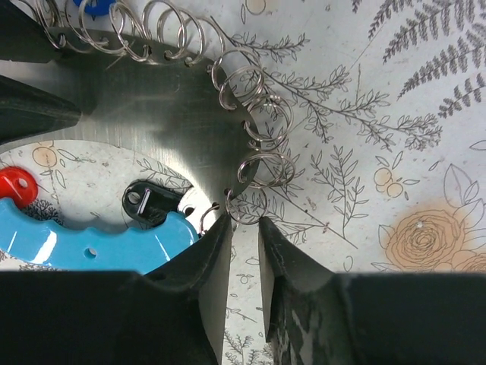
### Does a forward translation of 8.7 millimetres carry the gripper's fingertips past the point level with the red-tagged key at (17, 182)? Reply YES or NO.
NO

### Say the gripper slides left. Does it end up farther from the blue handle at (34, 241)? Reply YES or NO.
NO

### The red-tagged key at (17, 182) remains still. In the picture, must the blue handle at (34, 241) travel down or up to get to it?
up

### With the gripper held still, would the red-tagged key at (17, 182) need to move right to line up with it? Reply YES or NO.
YES

